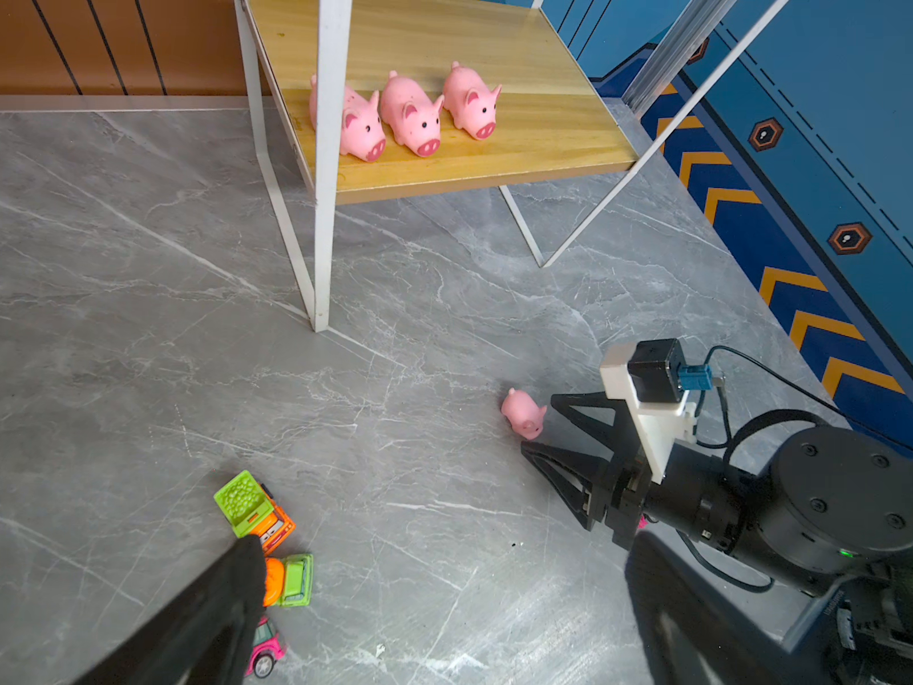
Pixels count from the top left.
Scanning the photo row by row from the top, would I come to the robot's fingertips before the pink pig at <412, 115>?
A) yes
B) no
B)
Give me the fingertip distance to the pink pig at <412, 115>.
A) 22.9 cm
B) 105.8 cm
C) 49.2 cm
A)
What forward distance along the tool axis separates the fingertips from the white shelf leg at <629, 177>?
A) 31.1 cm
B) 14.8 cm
A)
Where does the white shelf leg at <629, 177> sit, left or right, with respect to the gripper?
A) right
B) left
A)
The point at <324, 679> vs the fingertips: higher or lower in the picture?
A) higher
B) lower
B)
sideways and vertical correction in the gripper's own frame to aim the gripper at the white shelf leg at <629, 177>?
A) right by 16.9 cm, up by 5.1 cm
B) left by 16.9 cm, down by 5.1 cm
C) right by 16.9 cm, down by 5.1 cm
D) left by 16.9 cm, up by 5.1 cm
A)
